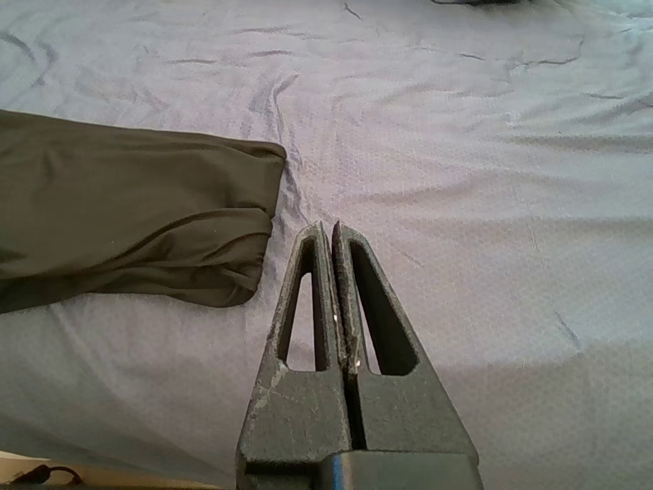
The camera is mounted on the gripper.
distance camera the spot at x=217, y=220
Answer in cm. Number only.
39.9
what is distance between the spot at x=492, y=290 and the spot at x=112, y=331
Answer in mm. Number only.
350
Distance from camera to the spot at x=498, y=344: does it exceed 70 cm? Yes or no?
no
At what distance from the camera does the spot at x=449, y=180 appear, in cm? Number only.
52.2
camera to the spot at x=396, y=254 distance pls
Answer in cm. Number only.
44.1
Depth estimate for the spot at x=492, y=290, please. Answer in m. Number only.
0.422
